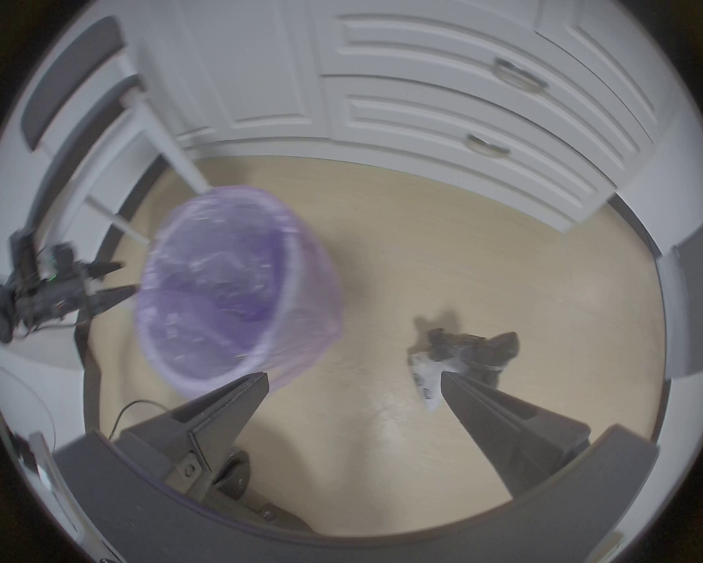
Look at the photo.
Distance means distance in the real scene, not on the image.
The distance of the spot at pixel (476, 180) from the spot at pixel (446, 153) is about 0.12 m.
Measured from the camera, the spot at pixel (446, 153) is 0.39 m away.
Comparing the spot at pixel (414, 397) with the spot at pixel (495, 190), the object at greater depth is the spot at pixel (495, 190).
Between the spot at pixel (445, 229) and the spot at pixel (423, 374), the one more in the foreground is the spot at pixel (423, 374).
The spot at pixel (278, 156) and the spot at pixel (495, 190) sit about 0.71 m from each other.
